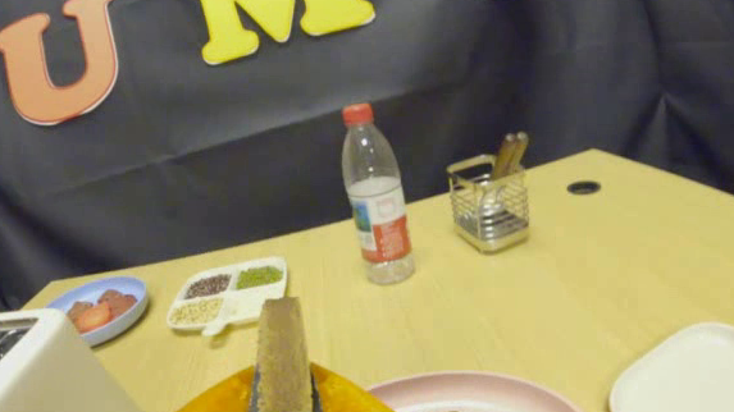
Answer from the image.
- From this vantage point, how far off is the wooden table at (557,278) (cm)? Format: JSON
- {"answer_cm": 40.4}
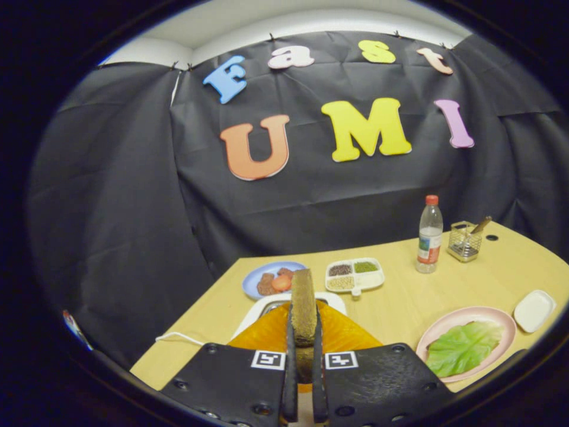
- From this vantage point, how far off is the spot at (179,104) (cm)? Format: JSON
- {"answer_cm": 72.7}
